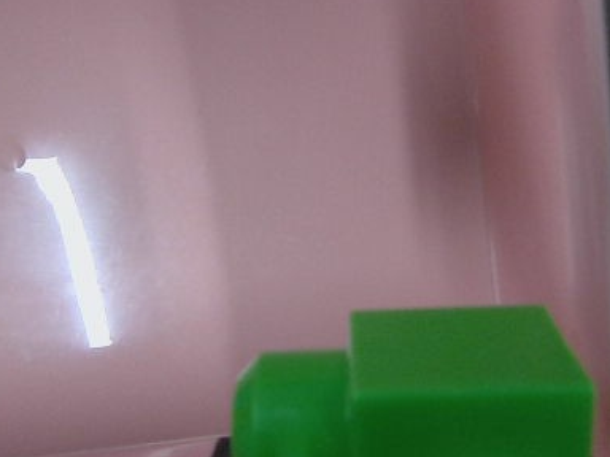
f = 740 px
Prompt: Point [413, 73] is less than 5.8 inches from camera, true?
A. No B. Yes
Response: A. No

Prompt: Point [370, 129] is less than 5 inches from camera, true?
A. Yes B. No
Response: B. No

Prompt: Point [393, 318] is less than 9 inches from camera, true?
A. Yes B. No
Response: A. Yes

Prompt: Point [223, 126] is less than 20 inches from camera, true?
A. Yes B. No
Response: A. Yes

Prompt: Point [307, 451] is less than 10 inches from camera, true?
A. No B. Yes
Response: B. Yes

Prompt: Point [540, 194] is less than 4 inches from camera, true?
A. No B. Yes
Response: A. No

